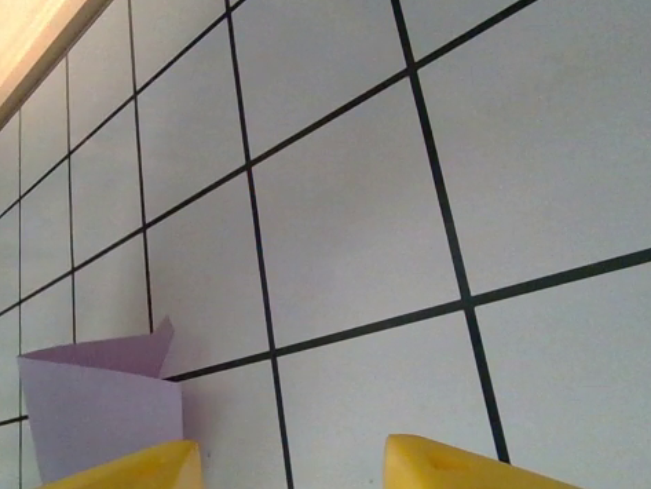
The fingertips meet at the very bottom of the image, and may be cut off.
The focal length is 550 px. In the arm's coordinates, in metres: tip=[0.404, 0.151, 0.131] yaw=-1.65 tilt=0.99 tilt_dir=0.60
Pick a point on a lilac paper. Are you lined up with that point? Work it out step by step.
Lilac paper: pixel (102, 405)
Going straight down, the gripper lands at: (539, 432)
Gap right in the picture ≈ -0.209 m
Gap up in the picture ≈ 0.010 m
Picture right, in the arm's axes = (cos(yaw), sin(yaw)) = (cos(-1.65), sin(-1.65)) = (-0.079, -0.997)
Picture up, in the arm's axes = (-sin(yaw), cos(yaw)) = (0.997, -0.079)
Move = gap right × picture right + gap up × picture up = -0.209 × (-0.079, -0.997) + 0.010 × (0.997, -0.079) = (0.026, 0.208) m
Goal = tip + move = (0.404, 0.151) + (0.026, 0.208) = (0.430, 0.359) m
Distance to move = √(0.026² + 0.208²) = 0.210 m
Lined up (within 0.02 m)? 0.210 ≥ 0.02, so no
